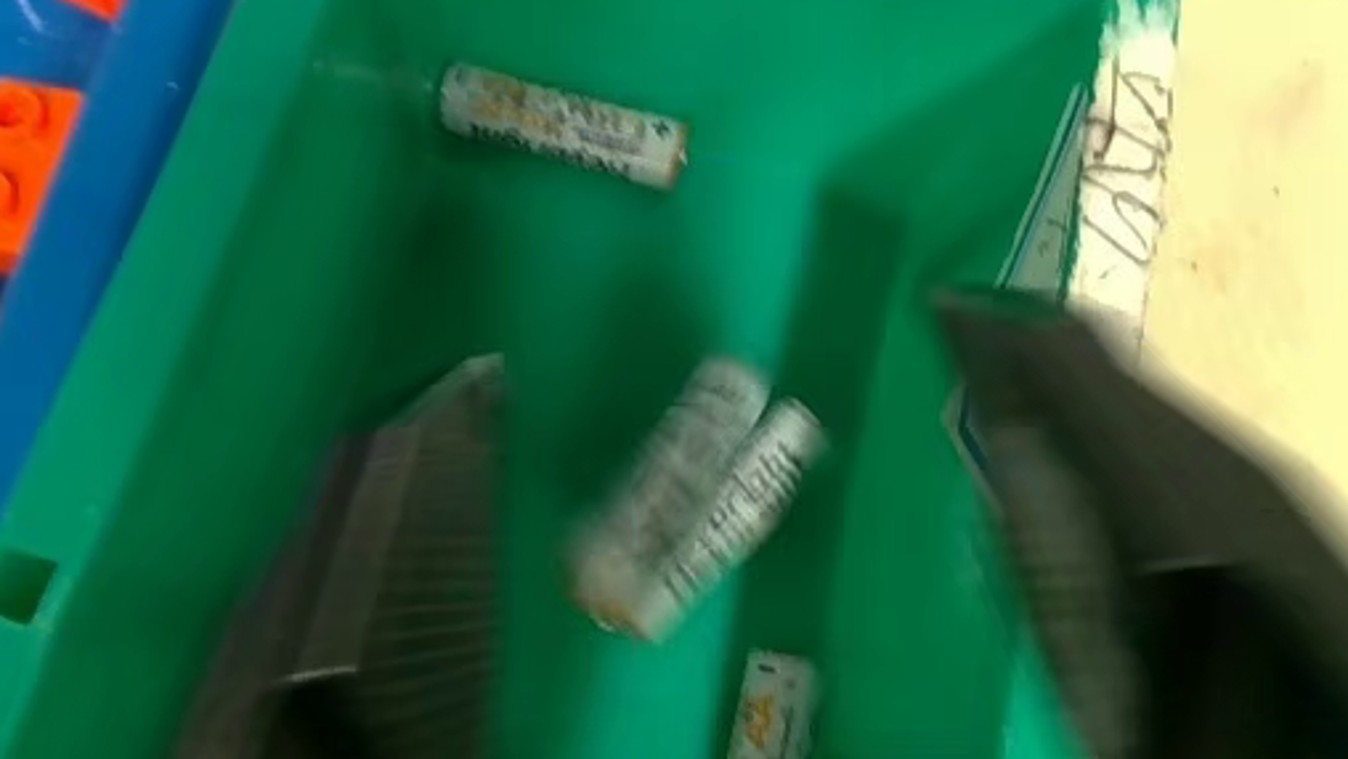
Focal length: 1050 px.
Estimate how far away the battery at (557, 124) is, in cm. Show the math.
Actual size ≈ 5.0 cm
Opposite edges: (441, 94), (685, 158)
Size in the image = √((685 − 441)² + (158 − 94)²) = 252 px
Distance = focal length × actual size / size in the image = 1050 × 5.0 / 252 = 20.8 cm
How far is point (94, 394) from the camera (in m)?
0.114
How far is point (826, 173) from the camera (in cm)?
21.2
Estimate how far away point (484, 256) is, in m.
0.211
